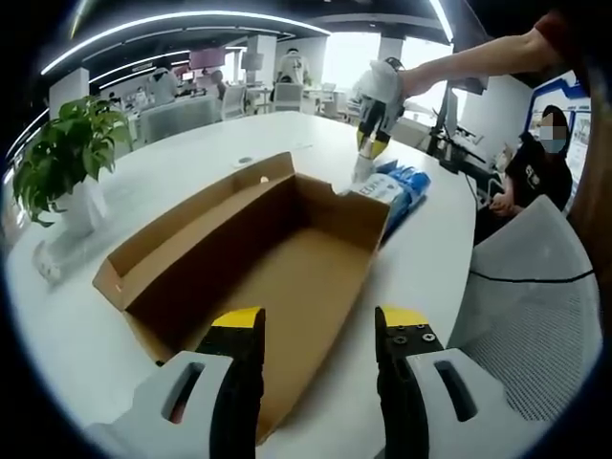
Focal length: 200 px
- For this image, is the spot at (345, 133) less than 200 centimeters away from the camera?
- Yep.
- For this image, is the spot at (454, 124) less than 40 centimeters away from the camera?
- Nope.
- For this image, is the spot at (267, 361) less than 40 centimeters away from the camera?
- Yep.
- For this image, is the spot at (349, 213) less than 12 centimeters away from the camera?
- Nope.
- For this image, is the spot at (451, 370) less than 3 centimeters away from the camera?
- Nope.
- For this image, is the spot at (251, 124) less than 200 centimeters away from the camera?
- Yep.
